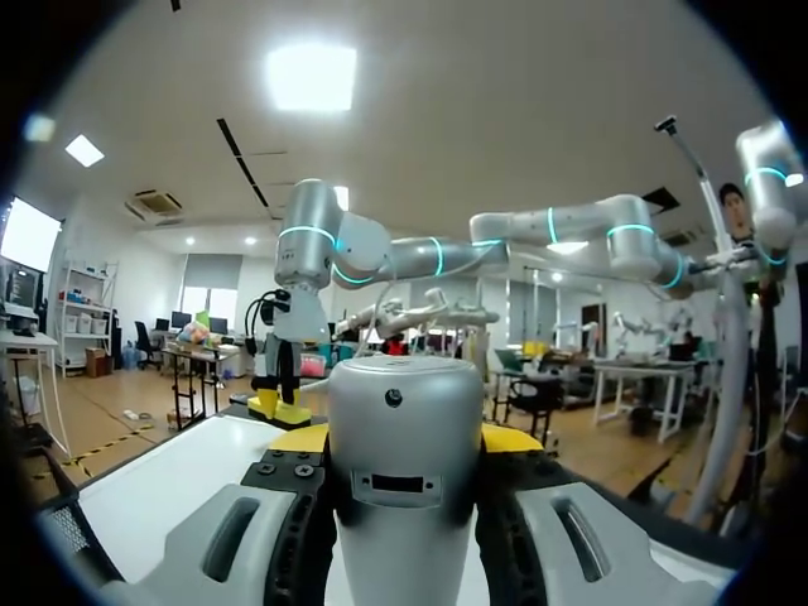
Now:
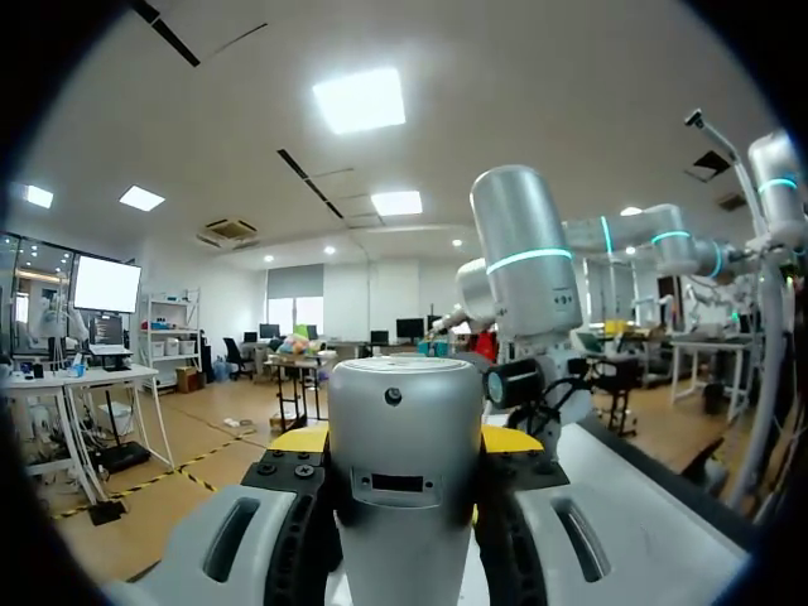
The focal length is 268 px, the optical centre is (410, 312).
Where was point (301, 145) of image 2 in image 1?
[241, 117]
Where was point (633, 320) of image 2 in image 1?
[553, 343]
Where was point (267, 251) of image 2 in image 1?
[189, 233]
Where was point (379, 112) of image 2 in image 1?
[326, 94]
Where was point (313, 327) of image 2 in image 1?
[224, 321]
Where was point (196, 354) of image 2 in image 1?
[107, 335]
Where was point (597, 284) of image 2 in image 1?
[520, 305]
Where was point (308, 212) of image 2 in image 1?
[234, 195]
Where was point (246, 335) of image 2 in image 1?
[159, 321]
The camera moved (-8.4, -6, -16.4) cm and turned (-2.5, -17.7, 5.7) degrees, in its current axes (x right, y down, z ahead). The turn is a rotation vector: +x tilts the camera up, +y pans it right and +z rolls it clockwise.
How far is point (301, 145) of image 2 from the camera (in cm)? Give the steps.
Match in image 1: (241, 117)
Lens distortion: too large to triangulate
Estimated depth: about 190.9 cm
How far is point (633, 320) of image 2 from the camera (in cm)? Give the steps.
Match in image 1: (553, 343)
Lens distortion: too large to triangulate
Estimated depth: about 372.7 cm
